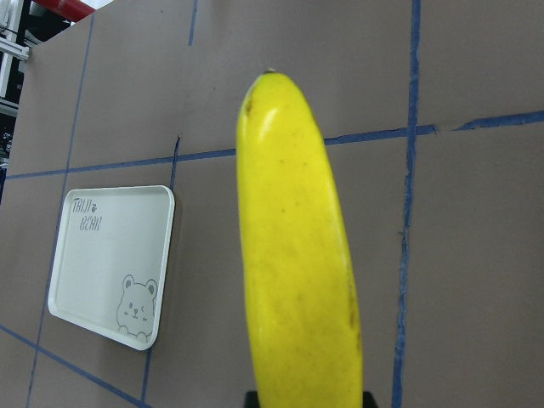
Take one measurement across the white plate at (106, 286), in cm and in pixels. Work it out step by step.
Physical size ≈ 27.1 cm
Edge pixels: (100, 333), (119, 187)
Size in pixels = sqrt((119 - 100)^2 + (333 - 187)^2) = 147 px
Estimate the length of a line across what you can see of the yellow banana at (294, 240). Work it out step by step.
Physical size ≈ 3.3 cm
Edge pixels: (242, 245), (346, 237)
Size in pixels = sqrt((346 - 242)^2 + (245 - 237)^2) = 104 px
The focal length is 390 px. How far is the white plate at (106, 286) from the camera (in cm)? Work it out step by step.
Distance = focal length * physical size / size in pixels = 390 * 27.1 / 147 = 71.9 cm
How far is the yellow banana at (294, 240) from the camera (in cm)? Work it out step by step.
Distance = focal length * physical size / size in pixels = 390 * 3.3 / 104 = 12.4 cm
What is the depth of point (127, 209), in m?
0.730
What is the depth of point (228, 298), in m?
0.542
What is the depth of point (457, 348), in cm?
35.9
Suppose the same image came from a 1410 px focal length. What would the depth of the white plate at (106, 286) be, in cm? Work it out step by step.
Distance = focal length * physical size / size in pixels = 1410 * 27.1 / 147 = 259.9 cm
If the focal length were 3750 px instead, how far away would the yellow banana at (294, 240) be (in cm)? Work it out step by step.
Distance = focal length * physical size / size in pixels = 3750 * 3.3 / 104 = 119.0 cm
